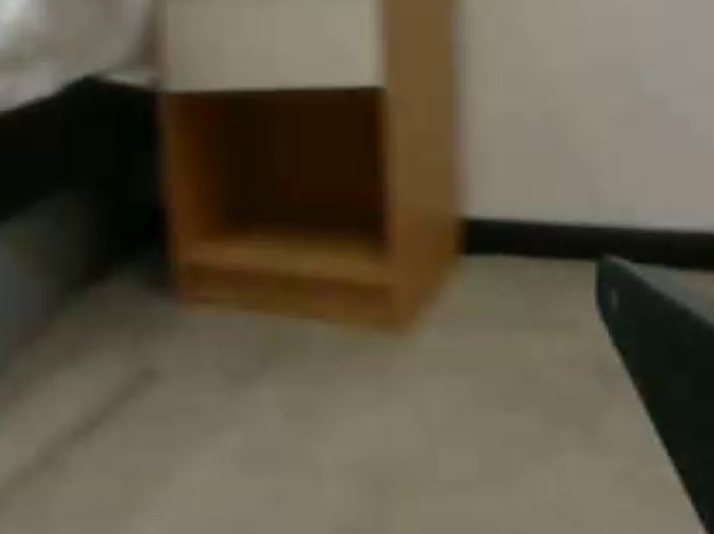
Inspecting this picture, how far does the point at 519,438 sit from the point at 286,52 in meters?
0.526

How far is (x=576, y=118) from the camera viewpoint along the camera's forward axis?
4.789 ft

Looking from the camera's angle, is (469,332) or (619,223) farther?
(619,223)

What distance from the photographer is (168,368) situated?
121.5 cm

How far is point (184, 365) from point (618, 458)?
57.7 centimetres

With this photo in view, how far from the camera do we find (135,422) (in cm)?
107.9

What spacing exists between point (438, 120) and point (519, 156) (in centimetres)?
17.8

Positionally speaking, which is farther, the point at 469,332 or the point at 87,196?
the point at 87,196

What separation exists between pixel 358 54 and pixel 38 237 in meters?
0.541

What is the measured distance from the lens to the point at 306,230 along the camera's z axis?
4.861 ft

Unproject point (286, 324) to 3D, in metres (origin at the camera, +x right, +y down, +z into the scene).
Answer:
(-0.115, 0.066, 1.334)

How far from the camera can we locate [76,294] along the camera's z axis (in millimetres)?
1429

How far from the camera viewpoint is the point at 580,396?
3.650 feet

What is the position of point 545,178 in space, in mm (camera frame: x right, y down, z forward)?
(303, -112, 1497)

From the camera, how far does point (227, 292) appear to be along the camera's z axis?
1.406m

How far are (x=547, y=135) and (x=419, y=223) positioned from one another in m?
0.278

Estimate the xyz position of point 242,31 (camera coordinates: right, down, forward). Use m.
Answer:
(-0.174, -0.266, 1.267)

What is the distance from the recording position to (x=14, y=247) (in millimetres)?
1216

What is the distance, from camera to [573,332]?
1.265 meters

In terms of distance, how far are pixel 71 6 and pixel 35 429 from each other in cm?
44.0
